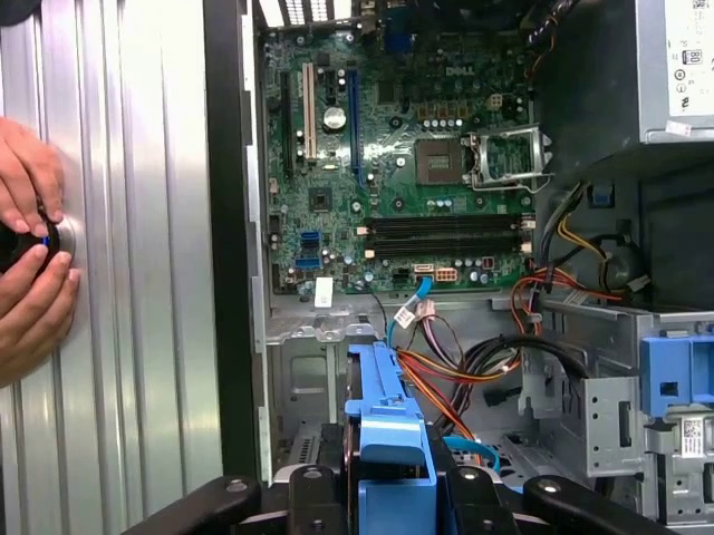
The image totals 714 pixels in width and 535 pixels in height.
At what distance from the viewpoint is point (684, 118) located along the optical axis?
268mm

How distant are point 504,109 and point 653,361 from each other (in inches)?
10.05

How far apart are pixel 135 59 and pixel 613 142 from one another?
1.388 ft

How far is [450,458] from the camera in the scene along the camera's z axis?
124 millimetres

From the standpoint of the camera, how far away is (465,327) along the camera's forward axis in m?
0.42

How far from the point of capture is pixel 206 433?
1.410 ft

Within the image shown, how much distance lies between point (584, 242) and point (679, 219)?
89mm

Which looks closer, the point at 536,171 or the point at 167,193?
the point at 536,171

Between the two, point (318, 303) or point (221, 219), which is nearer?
point (221, 219)

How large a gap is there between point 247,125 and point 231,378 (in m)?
0.15

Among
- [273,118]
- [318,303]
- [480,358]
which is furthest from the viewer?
[273,118]

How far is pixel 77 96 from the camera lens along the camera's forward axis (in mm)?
421

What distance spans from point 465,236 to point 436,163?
73 millimetres

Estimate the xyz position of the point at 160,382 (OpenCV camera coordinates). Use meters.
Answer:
(-0.193, 0.107, 0.429)

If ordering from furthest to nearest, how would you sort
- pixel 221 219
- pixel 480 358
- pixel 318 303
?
pixel 480 358, pixel 318 303, pixel 221 219

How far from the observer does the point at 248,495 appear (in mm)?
101

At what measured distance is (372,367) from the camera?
199mm

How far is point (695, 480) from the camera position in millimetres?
268

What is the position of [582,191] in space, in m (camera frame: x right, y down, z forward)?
(0.205, -0.075, 0.397)

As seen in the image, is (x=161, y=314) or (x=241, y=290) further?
(x=161, y=314)

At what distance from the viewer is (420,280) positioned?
0.41 meters

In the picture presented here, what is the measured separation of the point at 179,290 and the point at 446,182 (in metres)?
0.28

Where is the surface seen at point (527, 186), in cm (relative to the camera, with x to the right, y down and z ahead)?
(15.7, -8.0, 40.5)
